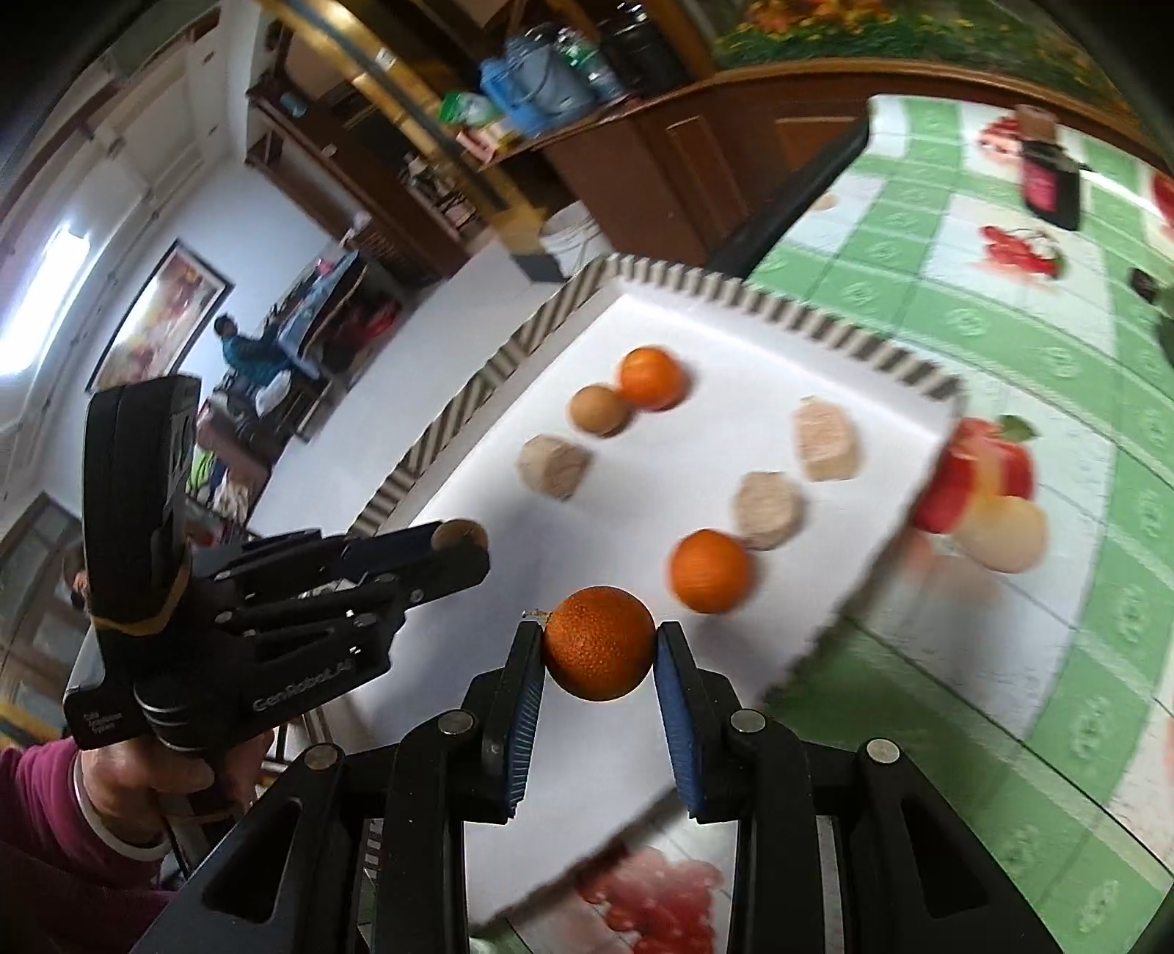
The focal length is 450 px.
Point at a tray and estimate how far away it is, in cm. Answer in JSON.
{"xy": [778, 305], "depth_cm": 17.8}
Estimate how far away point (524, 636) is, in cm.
11.2
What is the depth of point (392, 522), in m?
0.269
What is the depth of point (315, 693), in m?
0.101
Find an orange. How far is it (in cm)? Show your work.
Pixel: (600, 643)
Opposite edges: (596, 702), (602, 585)
Span in the image = √((602 - 596)² + (702 - 585)²) = 117 px
Real span ≈ 3.1 cm
Distance from the camera = focal length × real span / span in the image = 450 × 3.1 / 117 = 11.9 cm
